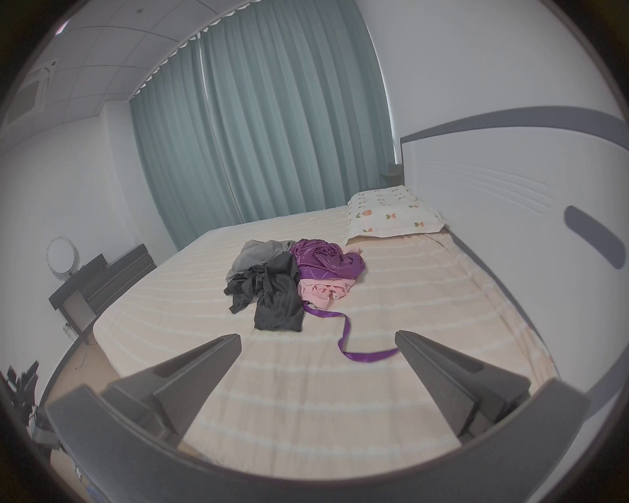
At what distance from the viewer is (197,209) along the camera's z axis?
1.975 metres

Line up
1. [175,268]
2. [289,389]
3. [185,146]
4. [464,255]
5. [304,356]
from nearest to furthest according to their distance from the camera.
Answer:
1. [289,389]
2. [304,356]
3. [464,255]
4. [175,268]
5. [185,146]

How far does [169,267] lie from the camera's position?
103.1cm

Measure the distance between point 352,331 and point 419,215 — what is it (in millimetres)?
590

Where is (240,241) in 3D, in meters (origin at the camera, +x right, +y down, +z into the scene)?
(-0.508, -0.074, 1.119)

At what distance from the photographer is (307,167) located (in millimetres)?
1520

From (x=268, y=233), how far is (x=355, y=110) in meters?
1.304

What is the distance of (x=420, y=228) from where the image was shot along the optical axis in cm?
64.8

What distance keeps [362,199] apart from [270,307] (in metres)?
0.837

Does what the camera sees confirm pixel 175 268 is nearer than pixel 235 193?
Yes

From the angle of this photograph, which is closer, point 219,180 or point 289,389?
point 289,389

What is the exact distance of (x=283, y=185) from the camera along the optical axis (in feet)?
5.392

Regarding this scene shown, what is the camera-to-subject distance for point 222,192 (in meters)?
1.780

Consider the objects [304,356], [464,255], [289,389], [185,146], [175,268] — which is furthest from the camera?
[185,146]

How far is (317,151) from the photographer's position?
1431 millimetres

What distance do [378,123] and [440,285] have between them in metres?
1.487

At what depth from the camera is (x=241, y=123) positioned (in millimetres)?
1360

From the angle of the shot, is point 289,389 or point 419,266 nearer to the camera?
point 289,389

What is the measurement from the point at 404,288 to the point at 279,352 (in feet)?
1.223

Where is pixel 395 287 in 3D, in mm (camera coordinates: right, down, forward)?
(234, 101, 455)

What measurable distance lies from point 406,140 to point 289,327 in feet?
4.021

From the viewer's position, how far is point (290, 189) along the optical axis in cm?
165.6

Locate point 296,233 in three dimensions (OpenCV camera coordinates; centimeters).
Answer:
(-10.2, -10.8, 99.7)
